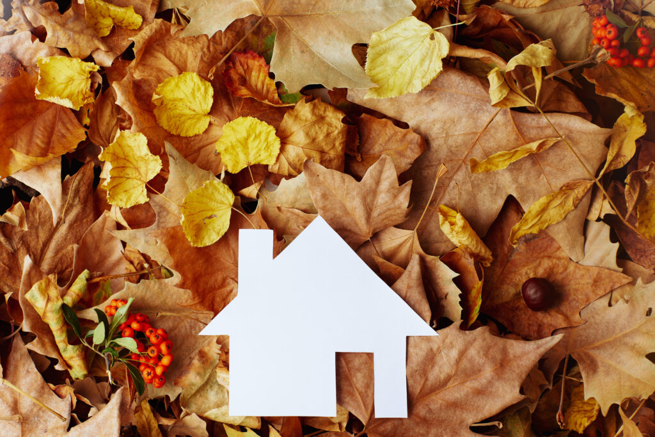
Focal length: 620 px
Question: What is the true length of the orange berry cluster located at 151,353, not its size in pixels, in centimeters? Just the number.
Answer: 8.1

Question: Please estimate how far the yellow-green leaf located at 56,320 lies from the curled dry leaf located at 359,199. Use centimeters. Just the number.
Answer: 27.9

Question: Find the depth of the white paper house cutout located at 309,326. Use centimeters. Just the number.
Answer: 51.6

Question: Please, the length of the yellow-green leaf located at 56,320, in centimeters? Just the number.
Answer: 9.2

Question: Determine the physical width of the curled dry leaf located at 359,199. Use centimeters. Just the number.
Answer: 8.3

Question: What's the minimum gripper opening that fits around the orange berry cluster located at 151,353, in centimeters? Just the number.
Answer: 3.7

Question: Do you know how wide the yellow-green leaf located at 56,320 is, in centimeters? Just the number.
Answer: 4.3

